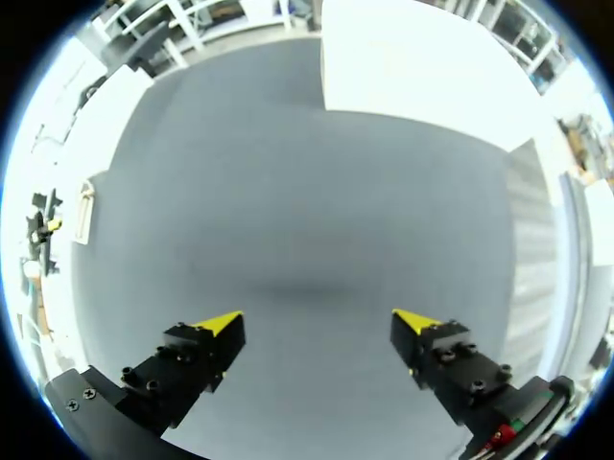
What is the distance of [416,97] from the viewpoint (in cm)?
21.1

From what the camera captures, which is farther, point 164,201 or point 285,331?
point 164,201

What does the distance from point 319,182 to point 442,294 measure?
220 mm

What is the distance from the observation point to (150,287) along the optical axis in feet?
0.825

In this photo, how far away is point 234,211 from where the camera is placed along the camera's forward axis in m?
0.257

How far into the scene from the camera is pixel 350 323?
22.9 centimetres

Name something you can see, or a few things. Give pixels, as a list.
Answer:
- bag [85, 212]

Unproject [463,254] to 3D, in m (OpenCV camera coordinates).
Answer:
(0.204, 0.023, 0.229)

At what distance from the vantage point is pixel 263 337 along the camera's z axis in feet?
0.762

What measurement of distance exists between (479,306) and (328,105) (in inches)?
14.79

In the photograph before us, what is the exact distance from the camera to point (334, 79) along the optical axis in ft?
0.683

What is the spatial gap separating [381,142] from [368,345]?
274 millimetres

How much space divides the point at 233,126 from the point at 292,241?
0.707 feet

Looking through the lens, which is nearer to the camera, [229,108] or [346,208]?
[346,208]

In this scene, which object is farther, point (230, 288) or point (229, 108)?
point (229, 108)

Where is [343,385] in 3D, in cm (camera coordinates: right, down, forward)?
(3.6, 19.5, 21.7)

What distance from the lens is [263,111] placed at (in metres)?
0.278

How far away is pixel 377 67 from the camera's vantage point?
174mm
